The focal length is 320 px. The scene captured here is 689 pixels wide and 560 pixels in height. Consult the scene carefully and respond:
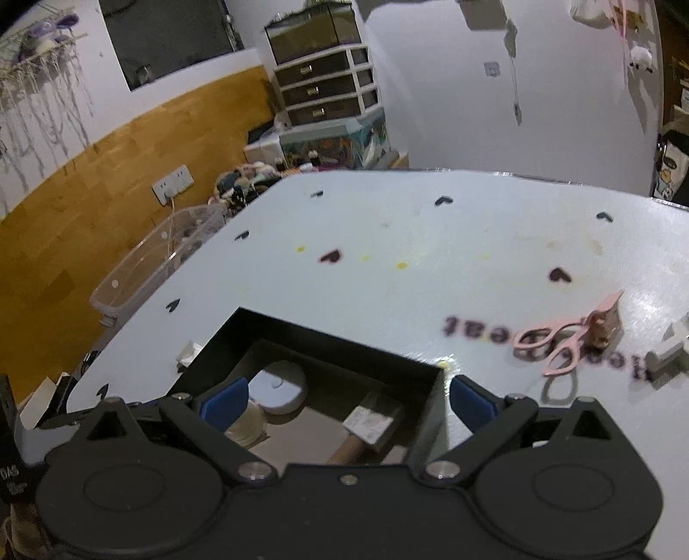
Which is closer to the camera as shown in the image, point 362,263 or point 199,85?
point 362,263

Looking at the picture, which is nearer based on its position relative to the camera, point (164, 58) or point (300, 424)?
point (300, 424)

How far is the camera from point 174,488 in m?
0.045

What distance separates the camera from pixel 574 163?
0.903m

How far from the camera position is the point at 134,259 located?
2.394 ft

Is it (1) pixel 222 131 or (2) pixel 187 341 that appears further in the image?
(1) pixel 222 131

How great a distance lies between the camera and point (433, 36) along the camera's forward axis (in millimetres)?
842

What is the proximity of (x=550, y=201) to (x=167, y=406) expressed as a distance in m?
0.507

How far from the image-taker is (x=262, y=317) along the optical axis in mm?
273

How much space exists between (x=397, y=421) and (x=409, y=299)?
0.146 meters

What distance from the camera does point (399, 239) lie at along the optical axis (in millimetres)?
417

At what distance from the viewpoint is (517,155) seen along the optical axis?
3.339ft

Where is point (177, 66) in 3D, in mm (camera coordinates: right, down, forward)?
(-705, -938, 894)

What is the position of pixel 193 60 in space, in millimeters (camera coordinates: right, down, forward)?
(-669, -1007, 950)

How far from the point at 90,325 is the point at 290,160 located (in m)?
0.981

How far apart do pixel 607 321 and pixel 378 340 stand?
22.3 cm

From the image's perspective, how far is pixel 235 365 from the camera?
291mm

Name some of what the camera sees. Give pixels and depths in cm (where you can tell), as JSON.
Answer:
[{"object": "small pink clip", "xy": [605, 323], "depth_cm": 21.7}, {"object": "white plastic block", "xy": [672, 345]}]
